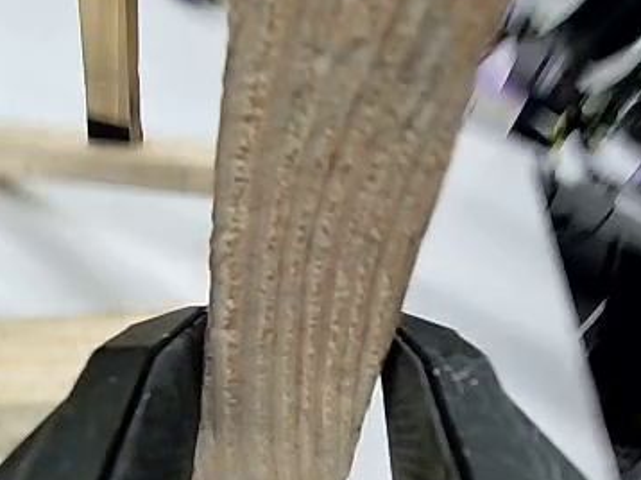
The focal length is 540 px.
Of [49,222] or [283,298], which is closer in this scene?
[283,298]

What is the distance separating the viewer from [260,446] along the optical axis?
0.092 meters

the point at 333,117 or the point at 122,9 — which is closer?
the point at 333,117

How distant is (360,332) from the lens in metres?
0.081

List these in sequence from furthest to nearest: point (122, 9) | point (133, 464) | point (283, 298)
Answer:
point (122, 9), point (283, 298), point (133, 464)

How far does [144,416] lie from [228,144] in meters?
0.037

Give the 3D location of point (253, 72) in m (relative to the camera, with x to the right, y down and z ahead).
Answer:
(-0.009, -0.021, 0.071)

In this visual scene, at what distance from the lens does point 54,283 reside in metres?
0.268

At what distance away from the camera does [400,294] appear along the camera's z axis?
80 mm

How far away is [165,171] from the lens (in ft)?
0.897

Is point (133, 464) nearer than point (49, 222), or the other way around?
point (133, 464)

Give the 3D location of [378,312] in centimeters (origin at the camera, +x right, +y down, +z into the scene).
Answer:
(0.9, 1.1, 8.0)

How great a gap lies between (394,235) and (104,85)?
0.232m

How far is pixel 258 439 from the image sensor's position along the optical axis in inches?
3.60

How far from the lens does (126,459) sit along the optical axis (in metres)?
0.058

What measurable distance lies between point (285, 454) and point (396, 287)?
38 millimetres

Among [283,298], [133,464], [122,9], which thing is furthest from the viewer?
[122,9]

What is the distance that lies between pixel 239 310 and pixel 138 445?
0.086ft

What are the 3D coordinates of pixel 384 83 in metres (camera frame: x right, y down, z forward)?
(0.008, -0.019, 0.070)

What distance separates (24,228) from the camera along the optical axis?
0.292 metres

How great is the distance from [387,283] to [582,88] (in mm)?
339

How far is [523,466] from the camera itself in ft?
0.191
